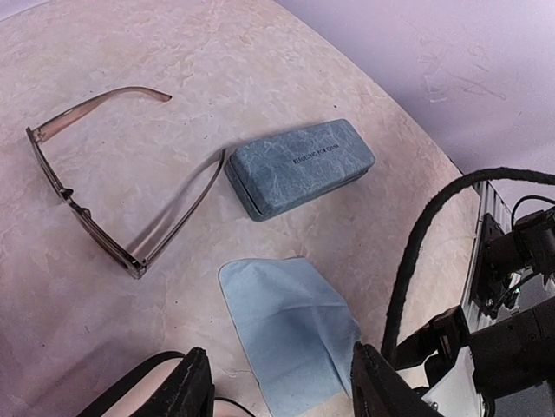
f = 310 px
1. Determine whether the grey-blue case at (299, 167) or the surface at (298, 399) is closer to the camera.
surface at (298, 399)
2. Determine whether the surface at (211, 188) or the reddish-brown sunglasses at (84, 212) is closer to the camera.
reddish-brown sunglasses at (84, 212)
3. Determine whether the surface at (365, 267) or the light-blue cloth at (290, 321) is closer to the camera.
light-blue cloth at (290, 321)
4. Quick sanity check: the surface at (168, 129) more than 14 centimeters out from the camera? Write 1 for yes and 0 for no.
1
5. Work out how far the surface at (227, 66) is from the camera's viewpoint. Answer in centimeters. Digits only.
35.2
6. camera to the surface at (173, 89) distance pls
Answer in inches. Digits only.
11.8
